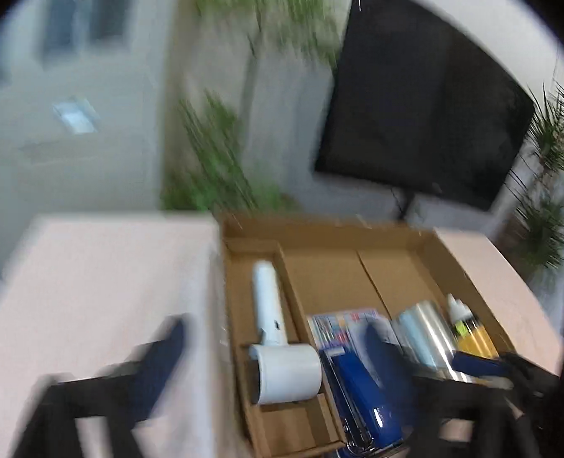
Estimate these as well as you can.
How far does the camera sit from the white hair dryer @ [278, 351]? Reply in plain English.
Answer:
The depth is 215 millimetres.
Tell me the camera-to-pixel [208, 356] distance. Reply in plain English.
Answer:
Approximately 274 millimetres.
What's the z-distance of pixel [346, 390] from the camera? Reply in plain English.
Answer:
I'd say 205 millimetres.
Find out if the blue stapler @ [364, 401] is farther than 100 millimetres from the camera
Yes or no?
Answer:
Yes
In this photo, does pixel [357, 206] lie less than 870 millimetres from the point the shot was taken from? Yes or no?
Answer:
No
